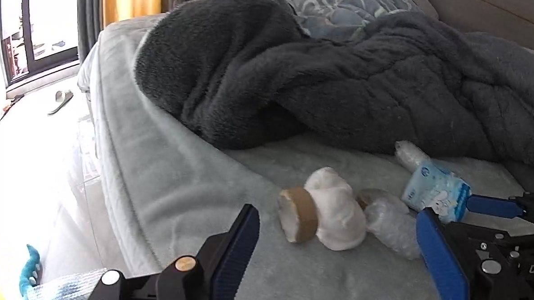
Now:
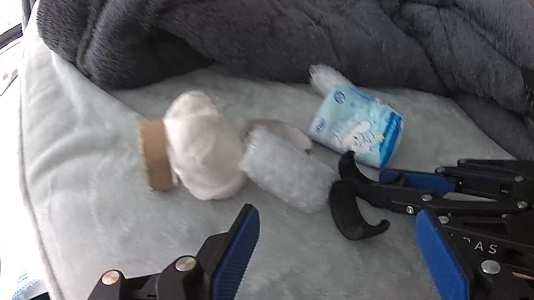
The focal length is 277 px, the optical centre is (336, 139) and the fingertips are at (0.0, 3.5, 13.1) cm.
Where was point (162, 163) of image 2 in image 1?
[311, 224]
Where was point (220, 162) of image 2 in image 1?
[356, 224]
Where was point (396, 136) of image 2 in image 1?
[466, 202]
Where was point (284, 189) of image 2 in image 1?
[399, 243]
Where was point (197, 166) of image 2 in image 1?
[342, 227]
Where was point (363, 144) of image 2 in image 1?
[443, 208]
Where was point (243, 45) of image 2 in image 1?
[347, 124]
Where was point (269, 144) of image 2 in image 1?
[392, 212]
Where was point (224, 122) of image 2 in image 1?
[353, 193]
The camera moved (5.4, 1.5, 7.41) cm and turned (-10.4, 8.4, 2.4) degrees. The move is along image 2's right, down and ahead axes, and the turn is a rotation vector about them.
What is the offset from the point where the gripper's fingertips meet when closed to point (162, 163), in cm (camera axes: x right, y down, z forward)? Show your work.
Same point in image 1: (311, 224)
Lens distortion: too large to triangulate
Depth ≈ 13.8 cm
Right of the camera ≈ -10.2 cm
Down from the camera ≈ 1.5 cm
From the fingertips = (right, down, depth) - fingertips = (-10.2, 1.5, 13.8) - (0.0, 3.5, 13.1) = (-10.2, -2.0, 0.7) cm
Between the fingers? no
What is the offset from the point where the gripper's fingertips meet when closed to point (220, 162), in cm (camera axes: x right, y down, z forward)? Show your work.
Same point in image 1: (356, 224)
Lens distortion: too large to triangulate
Depth ≈ 15.1 cm
Right of the camera ≈ -6.8 cm
Down from the camera ≈ 1.4 cm
From the fingertips = (right, down, depth) - fingertips = (-6.8, 1.4, 15.1) - (0.0, 3.5, 13.1) = (-6.8, -2.1, 2.0) cm
Between the fingers? no
